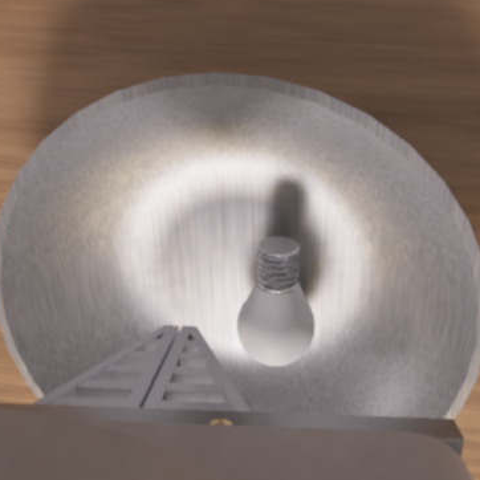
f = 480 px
If the jaws kept going straight ahead, would they pass within 4.4 cm of the bowl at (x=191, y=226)? True or false?
Answer: true
Where's the point at (x=321, y=333) relative to you, gripper frame, all three ways?
Answer: right: 4.3 cm, down: 2.3 cm and forward: 4.5 cm
Along the approach axis only, how far from the fingertips to the bowl?
Answer: 4.3 cm
How far left or right should I steer the arm to line up with the bulb seen at (x=276, y=306)?
Answer: right: 2.6 cm
Tell me the along-axis distance from the gripper's tips to the bulb seen at (x=276, y=306).
Answer: 2.1 cm
